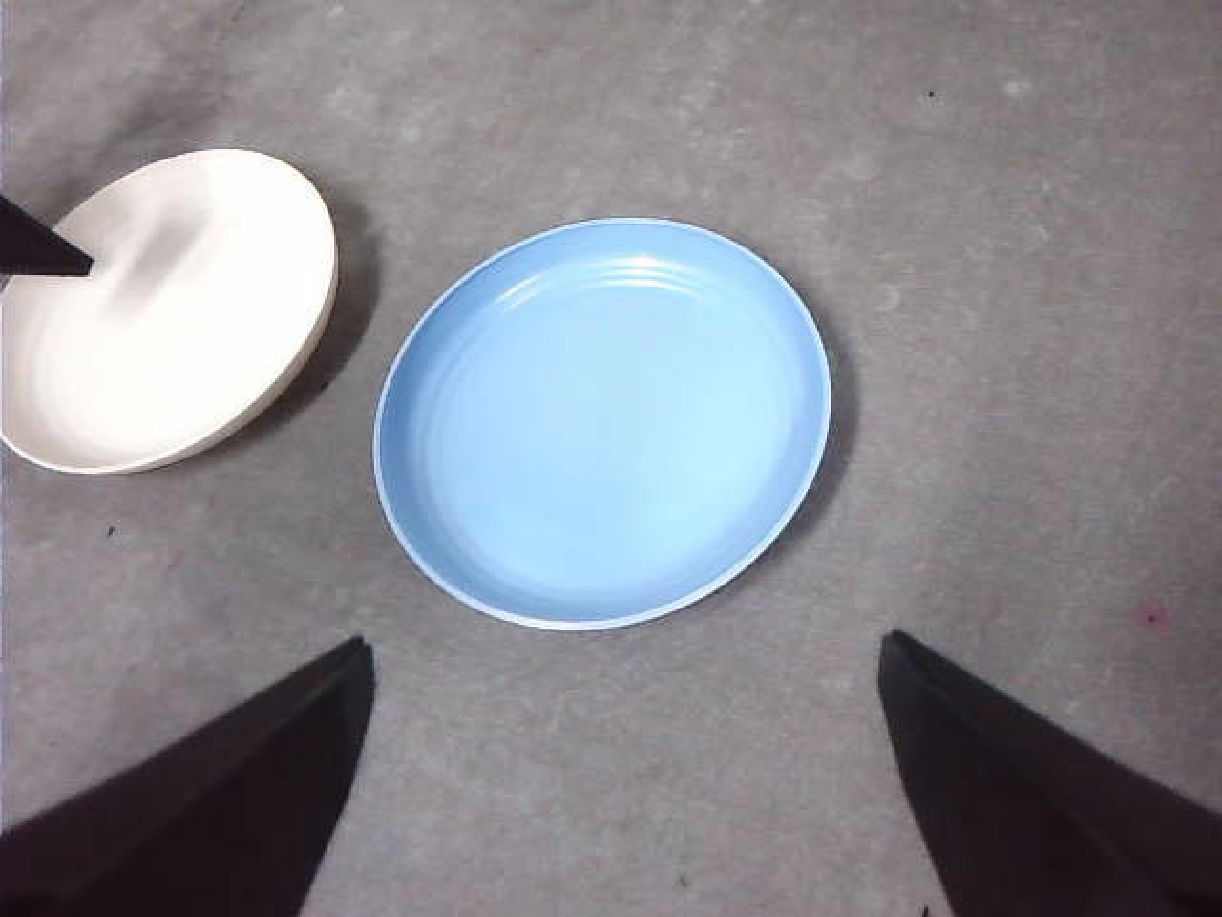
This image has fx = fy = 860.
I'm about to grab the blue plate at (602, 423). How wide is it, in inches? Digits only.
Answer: 8
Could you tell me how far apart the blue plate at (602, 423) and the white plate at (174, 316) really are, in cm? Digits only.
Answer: 24
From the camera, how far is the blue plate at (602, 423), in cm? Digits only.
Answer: 39
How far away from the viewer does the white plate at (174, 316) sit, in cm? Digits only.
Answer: 45
